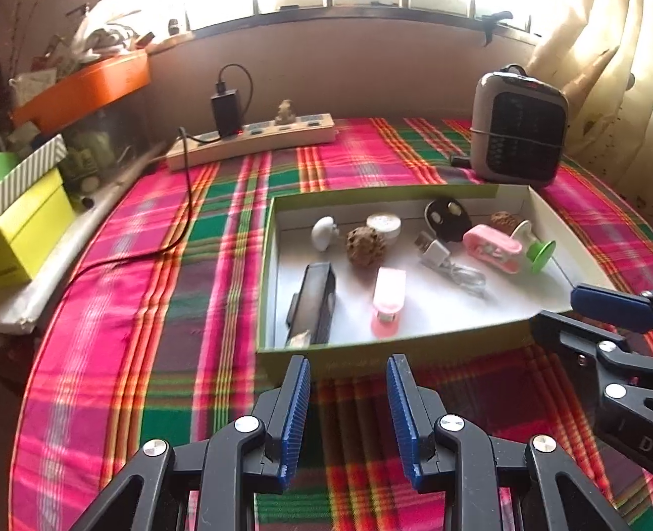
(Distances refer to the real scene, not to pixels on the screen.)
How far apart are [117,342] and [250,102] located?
1.669 feet

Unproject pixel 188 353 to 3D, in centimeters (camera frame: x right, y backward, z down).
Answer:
(-9.3, -18.8, 5.7)

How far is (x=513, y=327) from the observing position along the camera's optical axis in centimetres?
14.6

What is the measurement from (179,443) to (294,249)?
16.8 centimetres

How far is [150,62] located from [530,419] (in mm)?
761

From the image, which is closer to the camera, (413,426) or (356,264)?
(413,426)

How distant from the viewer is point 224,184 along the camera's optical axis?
35.9cm

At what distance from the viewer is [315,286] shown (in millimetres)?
184

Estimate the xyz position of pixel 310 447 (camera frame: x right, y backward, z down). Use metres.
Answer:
(-0.009, -0.141, 0.093)

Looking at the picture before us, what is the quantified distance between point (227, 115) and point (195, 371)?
0.37 meters

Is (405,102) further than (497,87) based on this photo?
Yes

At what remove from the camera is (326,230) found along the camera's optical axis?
0.23m

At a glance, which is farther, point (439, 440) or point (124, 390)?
point (124, 390)

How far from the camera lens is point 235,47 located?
18.37 inches

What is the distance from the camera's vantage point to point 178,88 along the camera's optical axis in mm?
501

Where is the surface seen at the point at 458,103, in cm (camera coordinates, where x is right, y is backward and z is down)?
(26.2, -53.3, -33.6)

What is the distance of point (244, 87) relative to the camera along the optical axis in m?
0.52

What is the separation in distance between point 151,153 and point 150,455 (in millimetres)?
611

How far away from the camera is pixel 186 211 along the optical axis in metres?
0.32

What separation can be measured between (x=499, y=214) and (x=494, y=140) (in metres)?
0.11

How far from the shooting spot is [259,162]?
397 millimetres

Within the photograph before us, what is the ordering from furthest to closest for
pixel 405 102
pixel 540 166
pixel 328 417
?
pixel 405 102, pixel 540 166, pixel 328 417

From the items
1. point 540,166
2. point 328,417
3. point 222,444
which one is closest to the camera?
point 222,444
